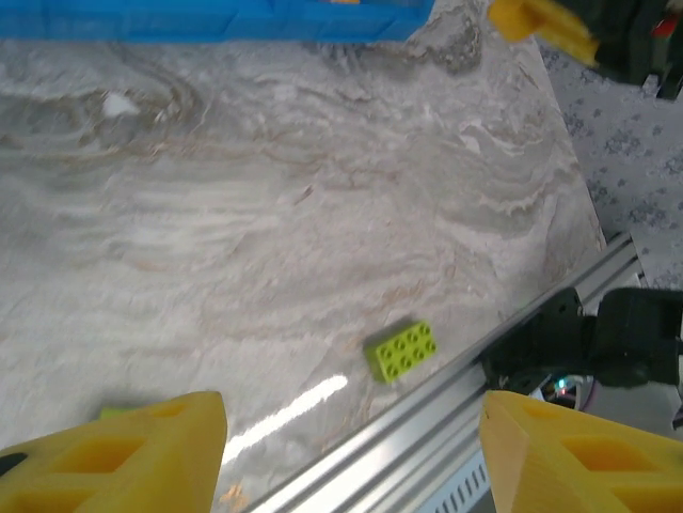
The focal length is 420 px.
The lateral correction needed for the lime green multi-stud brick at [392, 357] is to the right.
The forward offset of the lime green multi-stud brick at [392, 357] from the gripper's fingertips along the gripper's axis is 21 centimetres.
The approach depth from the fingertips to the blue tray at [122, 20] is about 22 centimetres.
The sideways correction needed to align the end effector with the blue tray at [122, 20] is 14 centimetres to the left.
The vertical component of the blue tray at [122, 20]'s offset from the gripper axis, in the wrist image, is 9 centimetres up.
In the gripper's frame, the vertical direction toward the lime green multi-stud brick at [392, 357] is down.
